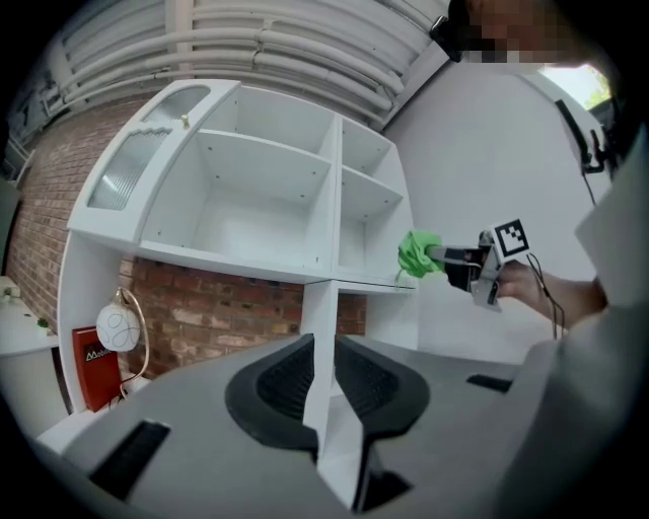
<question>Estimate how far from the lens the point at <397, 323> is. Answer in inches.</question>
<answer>about 17.8 inches</answer>
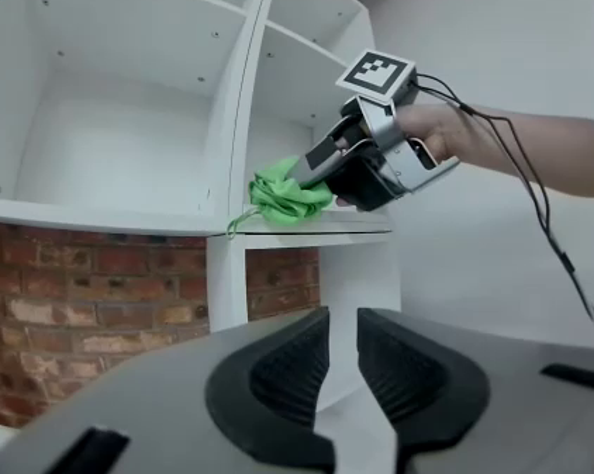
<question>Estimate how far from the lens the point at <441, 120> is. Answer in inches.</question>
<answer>about 6.3 inches</answer>
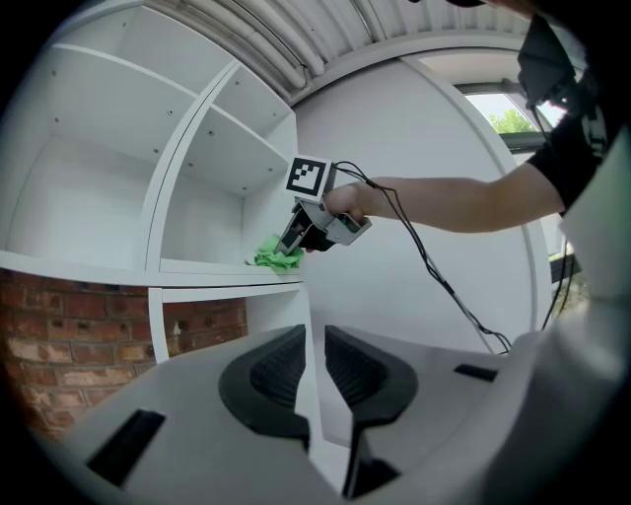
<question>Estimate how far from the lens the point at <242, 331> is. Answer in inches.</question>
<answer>about 18.7 inches</answer>
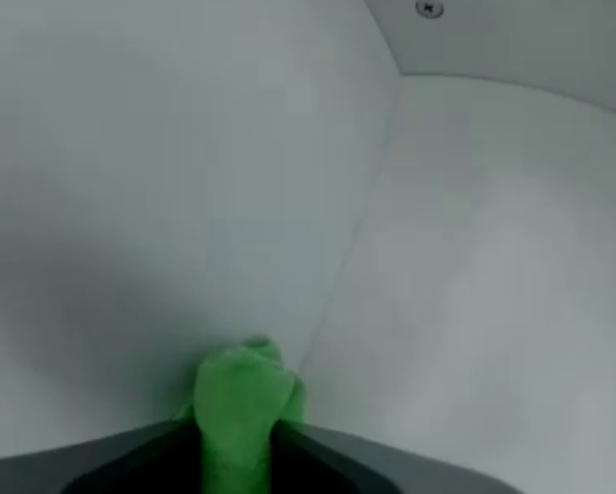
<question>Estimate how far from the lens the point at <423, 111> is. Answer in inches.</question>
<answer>about 6.8 inches</answer>
